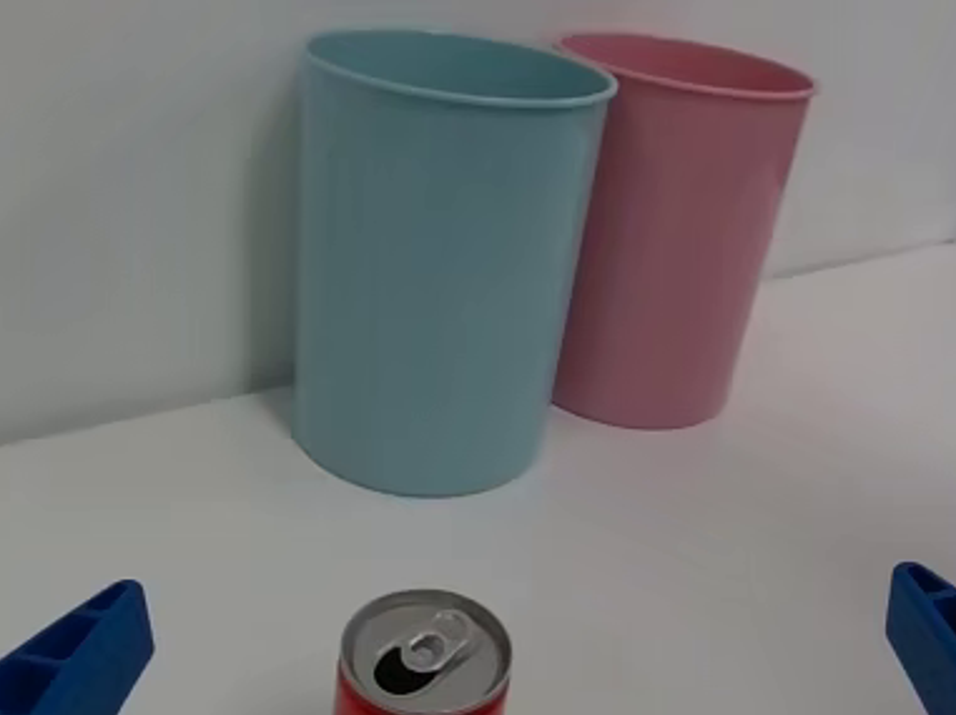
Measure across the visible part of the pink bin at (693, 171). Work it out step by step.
True span: about 25.9 cm
Opposite edges: (682, 425), (687, 44)
Span in the image = sqrt((687 - 682)^2 + (425 - 44)^2) = 381 px
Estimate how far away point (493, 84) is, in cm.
57.7
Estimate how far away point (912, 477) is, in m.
0.620
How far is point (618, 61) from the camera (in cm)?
65.9
